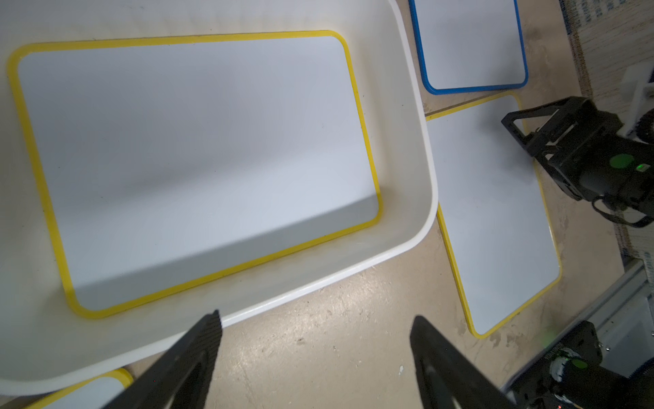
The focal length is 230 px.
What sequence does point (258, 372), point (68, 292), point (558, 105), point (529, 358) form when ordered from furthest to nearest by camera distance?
point (529, 358)
point (558, 105)
point (258, 372)
point (68, 292)

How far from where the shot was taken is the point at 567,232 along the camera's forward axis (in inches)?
15.19

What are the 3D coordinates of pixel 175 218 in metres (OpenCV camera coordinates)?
(-0.131, 0.018, 0.214)

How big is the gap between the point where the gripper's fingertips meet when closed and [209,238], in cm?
16.5

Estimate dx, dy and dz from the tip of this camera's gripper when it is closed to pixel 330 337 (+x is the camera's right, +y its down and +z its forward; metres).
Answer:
(0.016, 0.097, 0.163)

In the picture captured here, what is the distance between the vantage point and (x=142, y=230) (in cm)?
20.6

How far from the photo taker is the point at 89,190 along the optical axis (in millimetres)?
195

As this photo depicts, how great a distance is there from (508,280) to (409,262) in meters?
0.181

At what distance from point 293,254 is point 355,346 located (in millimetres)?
129

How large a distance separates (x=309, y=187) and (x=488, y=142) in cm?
28.4

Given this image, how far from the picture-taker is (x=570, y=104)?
253 mm

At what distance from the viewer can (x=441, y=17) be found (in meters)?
0.315

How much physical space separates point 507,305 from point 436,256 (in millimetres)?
149

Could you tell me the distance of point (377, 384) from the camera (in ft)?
0.895

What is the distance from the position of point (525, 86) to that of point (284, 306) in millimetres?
477

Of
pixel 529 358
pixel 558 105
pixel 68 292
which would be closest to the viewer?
pixel 68 292

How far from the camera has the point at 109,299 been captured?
0.198 metres

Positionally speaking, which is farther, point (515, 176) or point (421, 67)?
point (515, 176)

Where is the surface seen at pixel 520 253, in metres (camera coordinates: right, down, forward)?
(0.313, 0.079, 0.350)

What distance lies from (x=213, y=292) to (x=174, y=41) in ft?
0.743

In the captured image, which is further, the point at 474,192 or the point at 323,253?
the point at 474,192

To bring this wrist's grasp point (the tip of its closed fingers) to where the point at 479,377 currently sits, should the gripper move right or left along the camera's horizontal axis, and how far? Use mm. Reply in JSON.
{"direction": "right", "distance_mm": 45}

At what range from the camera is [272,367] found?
0.783ft

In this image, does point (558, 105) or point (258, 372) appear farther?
point (558, 105)

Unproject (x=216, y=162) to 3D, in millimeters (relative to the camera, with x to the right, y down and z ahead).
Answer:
(-98, -33, 225)

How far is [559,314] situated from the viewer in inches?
14.60

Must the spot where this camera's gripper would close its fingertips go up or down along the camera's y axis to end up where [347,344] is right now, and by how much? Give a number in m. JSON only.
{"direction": "down", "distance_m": 0.107}
